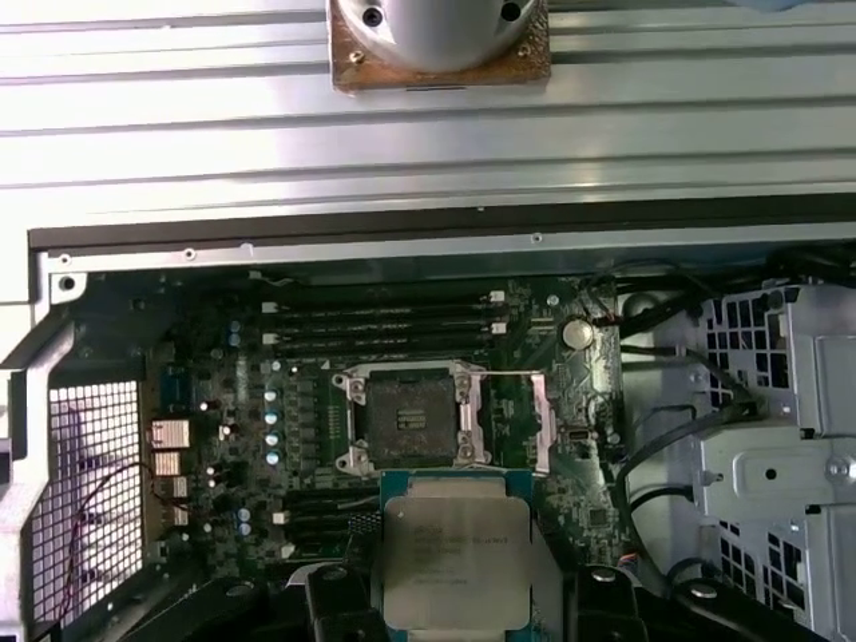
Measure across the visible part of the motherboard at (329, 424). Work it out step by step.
Real span: about 30.0 cm
Edge pixels: (153, 424), (622, 424)
Apparent span = 622 - 153 = 469 px
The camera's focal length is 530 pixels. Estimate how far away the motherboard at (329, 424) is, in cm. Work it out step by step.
Distance = focal length * real span / apparent span = 530 * 30.0 / 469 = 33.9 cm
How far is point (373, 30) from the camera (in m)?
0.354
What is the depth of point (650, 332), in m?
0.375
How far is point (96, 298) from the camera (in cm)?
23.5
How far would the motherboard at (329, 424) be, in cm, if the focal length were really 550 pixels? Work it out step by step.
Distance = focal length * real span / apparent span = 550 * 30.0 / 469 = 35.2 cm
